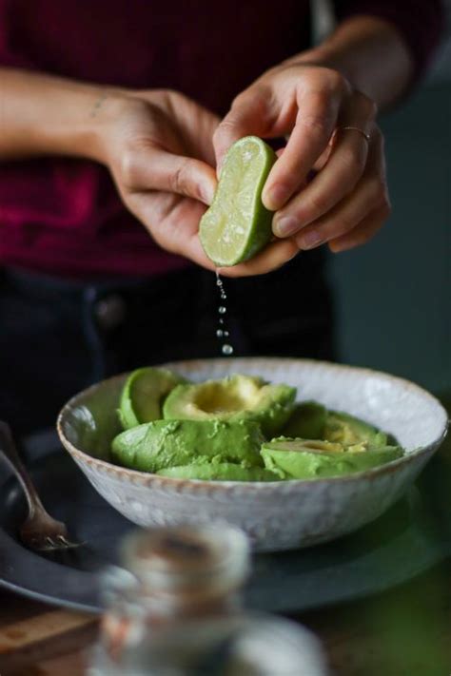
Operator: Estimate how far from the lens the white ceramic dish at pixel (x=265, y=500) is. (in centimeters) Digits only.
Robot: 69.3
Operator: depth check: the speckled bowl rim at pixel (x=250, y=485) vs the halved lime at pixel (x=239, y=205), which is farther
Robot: halved lime
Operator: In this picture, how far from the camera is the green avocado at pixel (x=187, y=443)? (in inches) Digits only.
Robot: 29.4
